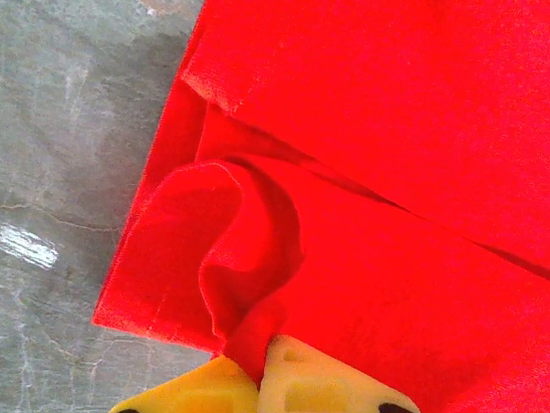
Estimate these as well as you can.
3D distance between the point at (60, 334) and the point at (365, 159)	10 centimetres.
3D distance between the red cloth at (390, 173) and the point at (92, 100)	8 centimetres.
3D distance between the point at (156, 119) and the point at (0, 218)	5 centimetres.
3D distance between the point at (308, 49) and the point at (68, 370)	11 centimetres.
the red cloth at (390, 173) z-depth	11 centimetres.
